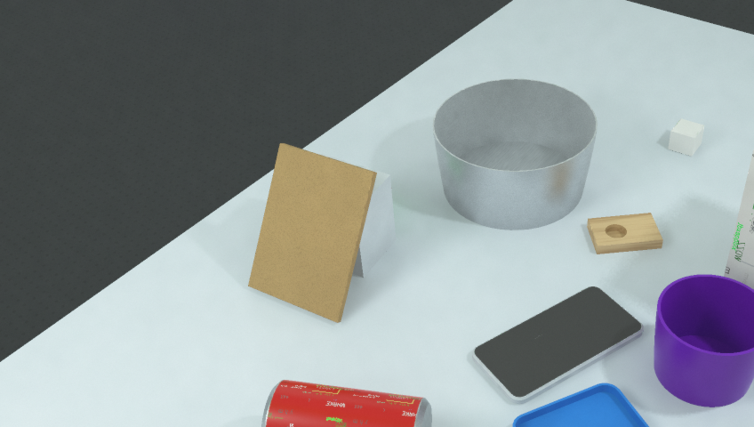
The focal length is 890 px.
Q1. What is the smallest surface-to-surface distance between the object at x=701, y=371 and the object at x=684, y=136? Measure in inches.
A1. 10 inches

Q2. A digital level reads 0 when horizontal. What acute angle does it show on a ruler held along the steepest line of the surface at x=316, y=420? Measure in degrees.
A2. 26 degrees

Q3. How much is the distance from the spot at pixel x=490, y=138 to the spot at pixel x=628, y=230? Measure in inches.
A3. 8 inches

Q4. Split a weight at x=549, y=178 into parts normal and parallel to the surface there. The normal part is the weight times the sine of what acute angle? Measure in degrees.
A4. 5 degrees

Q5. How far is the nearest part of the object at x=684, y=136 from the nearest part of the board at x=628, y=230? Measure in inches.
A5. 5 inches

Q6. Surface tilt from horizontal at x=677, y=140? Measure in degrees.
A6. 90 degrees

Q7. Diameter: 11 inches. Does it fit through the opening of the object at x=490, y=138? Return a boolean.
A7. false

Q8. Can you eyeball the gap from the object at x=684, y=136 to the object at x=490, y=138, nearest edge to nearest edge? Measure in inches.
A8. 4 inches

